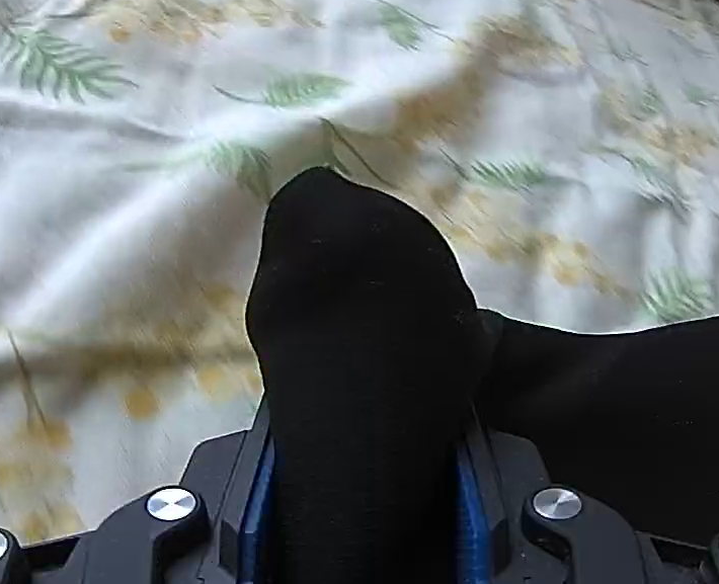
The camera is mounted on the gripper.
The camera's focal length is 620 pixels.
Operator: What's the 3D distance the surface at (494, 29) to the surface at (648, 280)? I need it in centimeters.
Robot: 16.3 cm
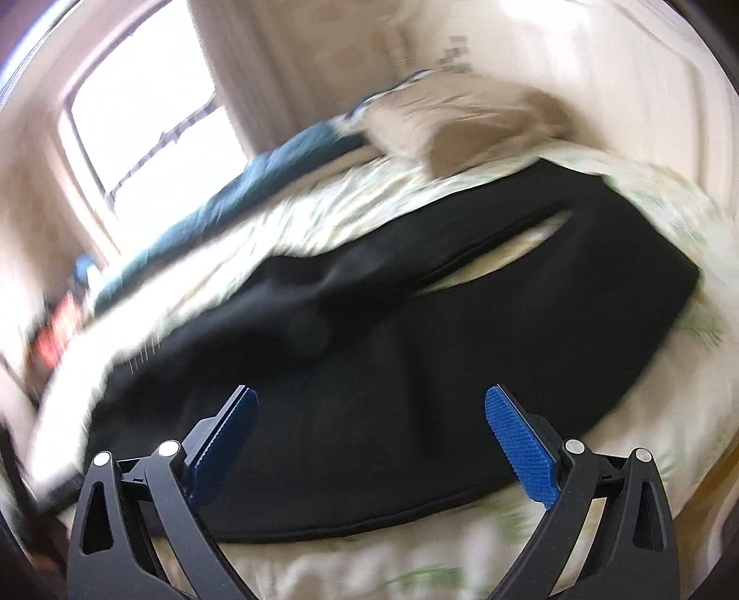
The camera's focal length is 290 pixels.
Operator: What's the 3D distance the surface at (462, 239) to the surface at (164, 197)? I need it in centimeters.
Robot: 204.6 cm
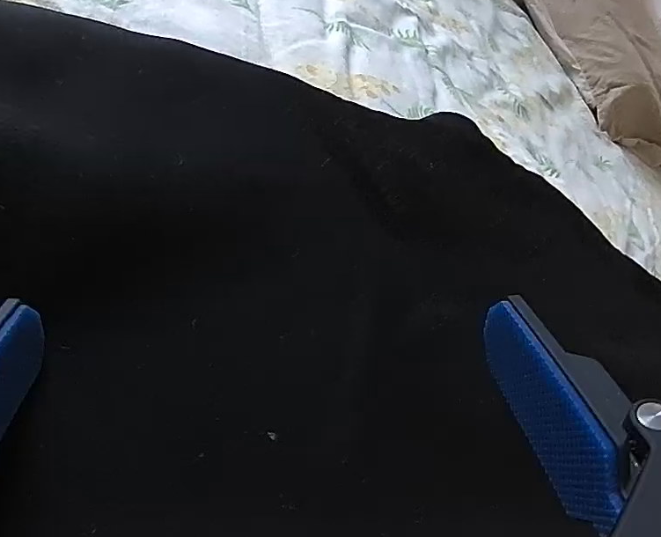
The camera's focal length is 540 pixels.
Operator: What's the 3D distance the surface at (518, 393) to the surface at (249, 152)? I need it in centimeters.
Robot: 11.0 cm
